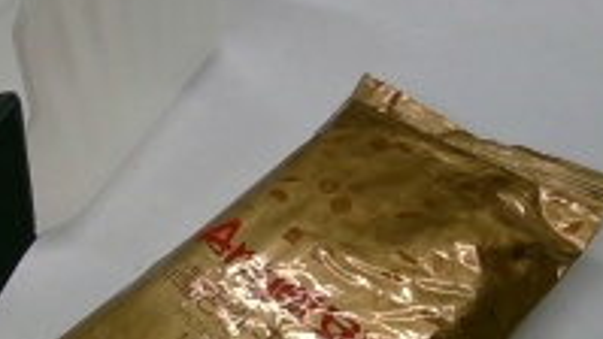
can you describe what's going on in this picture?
a shiny gold packet with red lettering lies on a plain white surface. a pale, translucent-looking piece stands at the upper left, with something dark at the left edge. nothing appears to be holding the packet.
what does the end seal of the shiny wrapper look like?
crimped with fine ridges
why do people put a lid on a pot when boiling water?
it traps the heat so the water boils faster.
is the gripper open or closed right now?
i can't tell for sure, since the photo doesn't clearly show both sides of the gripper.
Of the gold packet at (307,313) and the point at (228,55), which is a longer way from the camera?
point at (228,55)
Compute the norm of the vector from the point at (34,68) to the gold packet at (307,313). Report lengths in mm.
96
